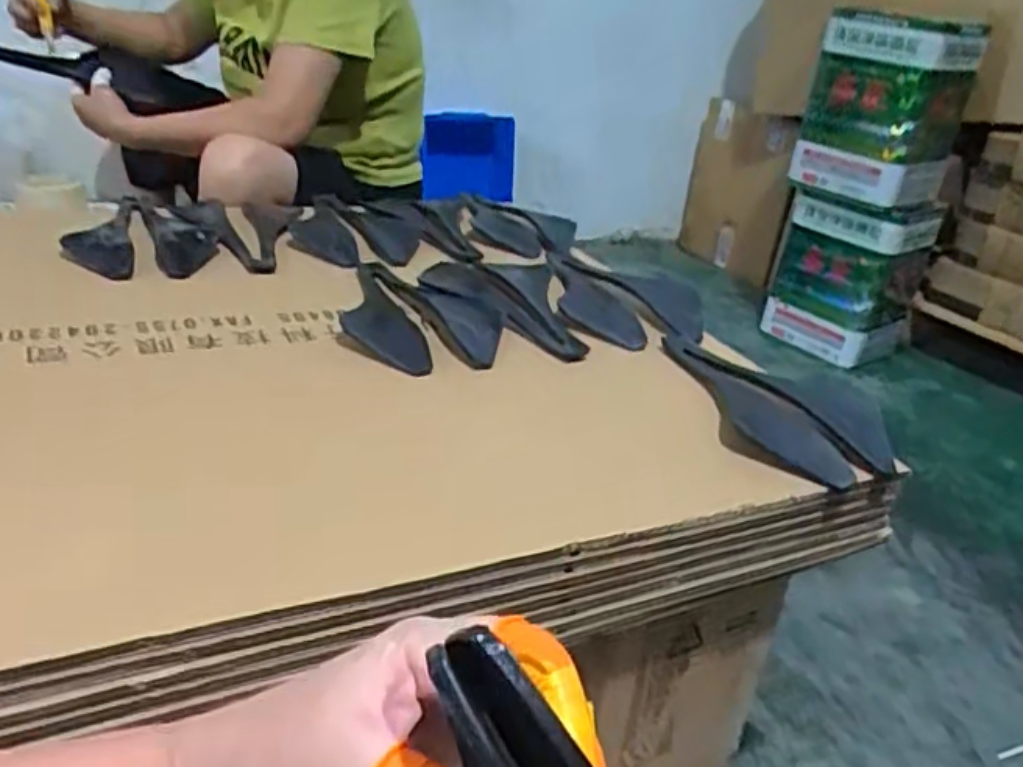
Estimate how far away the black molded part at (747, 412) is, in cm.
72.4
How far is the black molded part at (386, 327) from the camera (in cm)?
75.2
